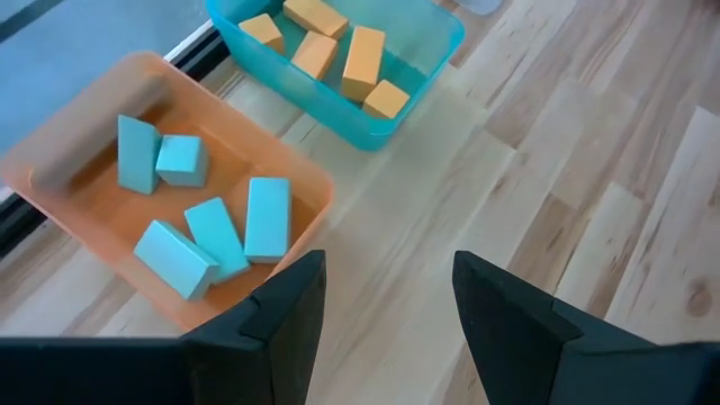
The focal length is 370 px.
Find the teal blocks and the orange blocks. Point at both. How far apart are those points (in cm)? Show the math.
Teal blocks: at (203, 214), depth ~ 27.5 cm
Orange blocks: at (332, 51), depth ~ 33.9 cm
Offset across the image ~ 17.7 cm
Depth offset = 33.9 - 27.5 = 6.4 cm
Straight-line distance = sqrt(offset across the image**2 + depth offset**2) = sqrt(17.7**2 + 6.4**2) = 18.8 cm
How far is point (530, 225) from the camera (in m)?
0.32
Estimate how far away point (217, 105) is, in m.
0.26
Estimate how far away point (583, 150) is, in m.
0.35
